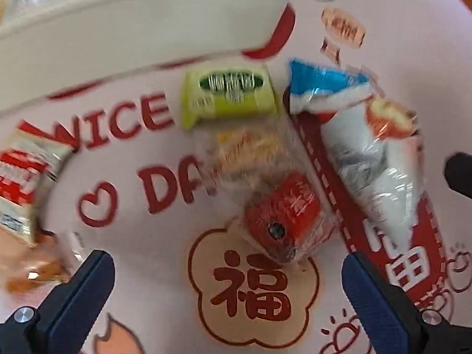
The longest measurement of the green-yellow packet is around 0.063 metres.
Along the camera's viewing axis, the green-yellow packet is 0.196 metres out.
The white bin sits 0.161 metres from the camera.
